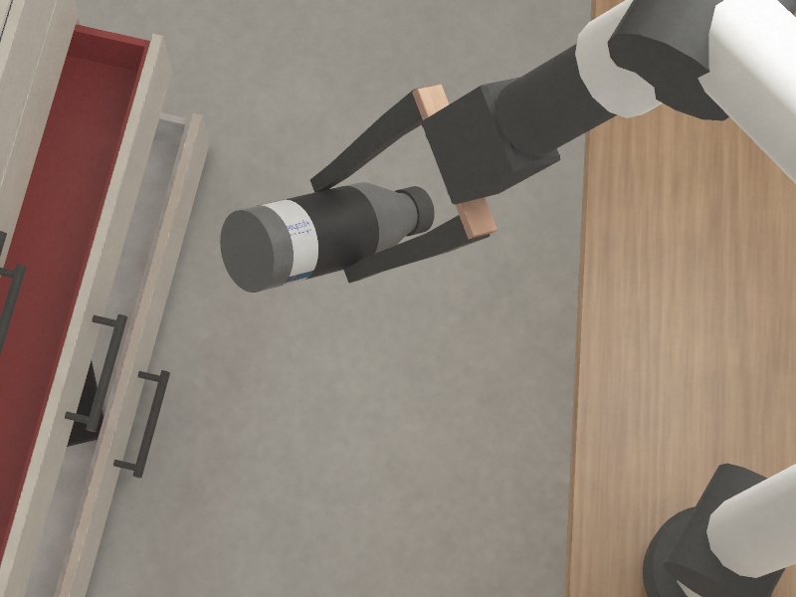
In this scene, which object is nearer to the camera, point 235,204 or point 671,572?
point 671,572

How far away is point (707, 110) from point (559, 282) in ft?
5.08

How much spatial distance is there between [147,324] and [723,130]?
0.99 m

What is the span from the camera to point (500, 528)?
8.403 feet

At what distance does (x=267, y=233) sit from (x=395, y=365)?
1.34 meters

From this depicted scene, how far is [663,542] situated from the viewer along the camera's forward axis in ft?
5.26

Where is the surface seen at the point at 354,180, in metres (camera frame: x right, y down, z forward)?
(-0.053, -0.144, 2.675)

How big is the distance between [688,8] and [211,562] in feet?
5.25

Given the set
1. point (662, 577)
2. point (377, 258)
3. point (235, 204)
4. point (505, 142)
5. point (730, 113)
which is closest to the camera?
point (730, 113)

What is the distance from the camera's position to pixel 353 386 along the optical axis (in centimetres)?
260.6

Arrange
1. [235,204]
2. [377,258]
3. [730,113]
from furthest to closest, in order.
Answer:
[235,204], [377,258], [730,113]

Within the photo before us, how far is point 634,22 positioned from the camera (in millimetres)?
1069

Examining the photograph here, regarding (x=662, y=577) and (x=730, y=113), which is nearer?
(x=730, y=113)

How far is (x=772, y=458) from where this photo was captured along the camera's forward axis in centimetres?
165.7

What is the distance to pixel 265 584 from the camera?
254.3cm

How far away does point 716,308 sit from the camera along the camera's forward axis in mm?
1688

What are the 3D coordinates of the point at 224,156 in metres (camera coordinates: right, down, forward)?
(-0.213, -0.174, 2.683)

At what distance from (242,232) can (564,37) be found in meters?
1.49

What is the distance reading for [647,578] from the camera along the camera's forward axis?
1604 millimetres

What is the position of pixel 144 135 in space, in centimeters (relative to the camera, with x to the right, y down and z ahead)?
(-27.6, -17.7, 237.8)

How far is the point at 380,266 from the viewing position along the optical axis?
130.7 centimetres

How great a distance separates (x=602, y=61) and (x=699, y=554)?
451 mm

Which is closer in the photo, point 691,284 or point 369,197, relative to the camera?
point 369,197
